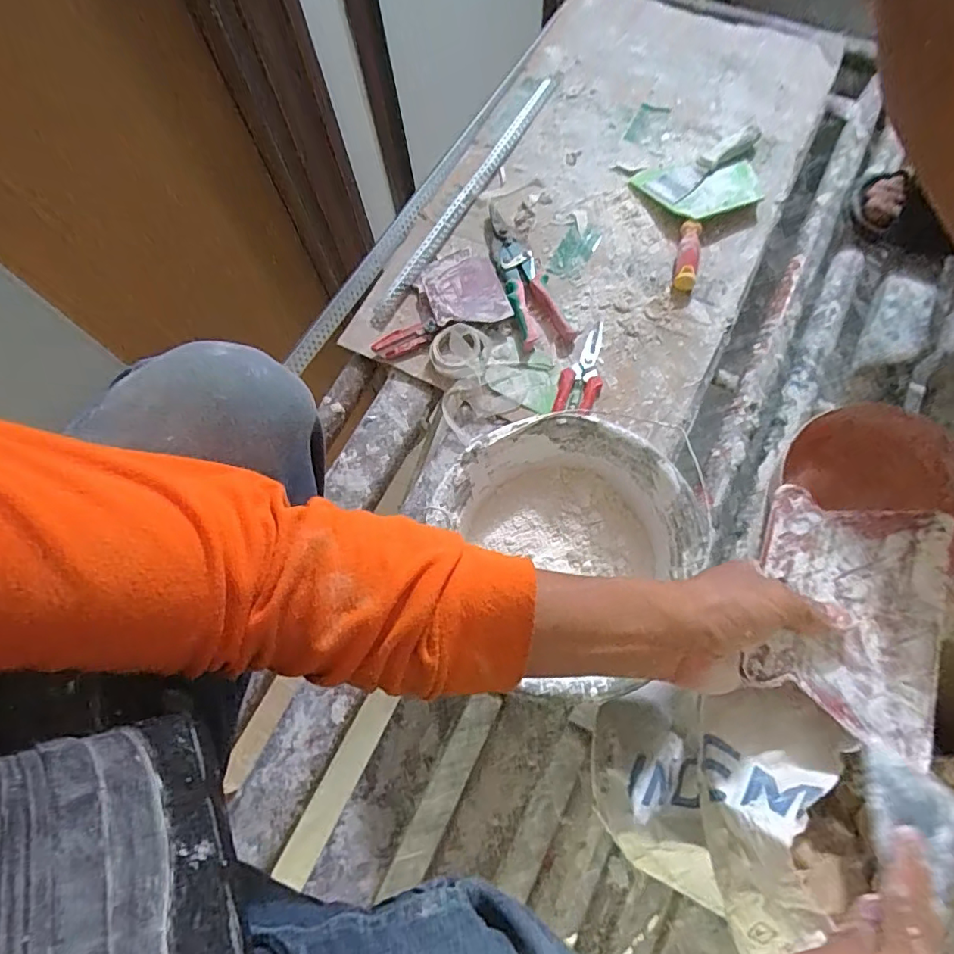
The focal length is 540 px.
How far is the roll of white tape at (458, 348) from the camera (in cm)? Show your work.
Endpoints: (428, 348), (486, 348)
True span ≈ 7.5 cm
Apparent span = 486 - 428 = 58 px
Distance = focal length * true span / apparent span = 540 * 7.5 / 58 = 69.8 cm
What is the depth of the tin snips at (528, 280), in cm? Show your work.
Endpoints: (490, 203), (571, 349)
True span ≈ 22.7 cm
Apparent span = sqrt((571 - 490)^2 + (349 - 203)^2) = 167 px
Distance = focal length * true span / apparent span = 540 * 22.7 / 167 = 73.4 cm
